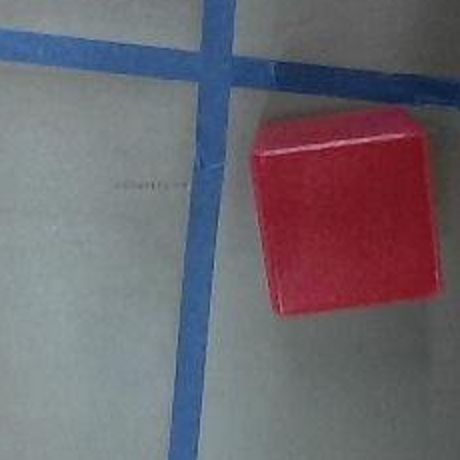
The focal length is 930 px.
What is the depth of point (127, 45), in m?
0.293
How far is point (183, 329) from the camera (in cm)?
31.7
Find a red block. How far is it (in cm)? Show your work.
Pixel: (339, 181)
Edges: (258, 221), (432, 200)
Size in the image = sqrt((432 - 258)**2 + (221 - 200)**2) = 175 px
Physical size ~ 4.9 cm
Depth = focal length * physical size / size in the image = 930 * 4.9 / 175 = 26.0 cm
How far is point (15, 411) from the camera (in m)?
0.323
